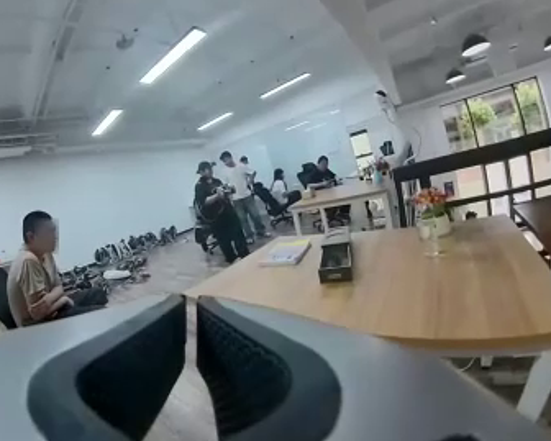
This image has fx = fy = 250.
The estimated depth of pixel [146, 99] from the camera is 4.746 meters.
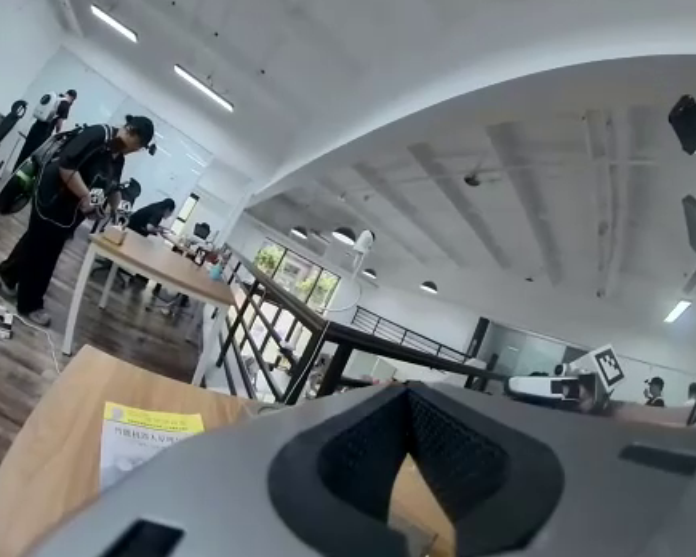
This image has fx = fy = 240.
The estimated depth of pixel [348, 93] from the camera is 3.019 meters.
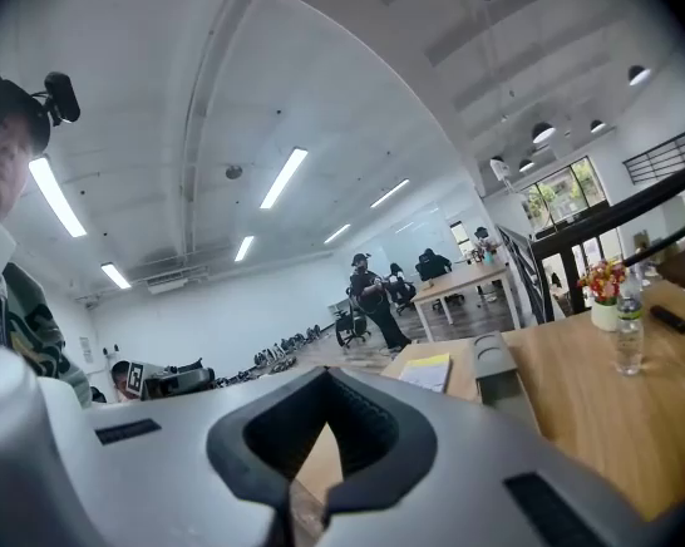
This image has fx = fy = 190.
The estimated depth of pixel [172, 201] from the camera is 2.196 meters.
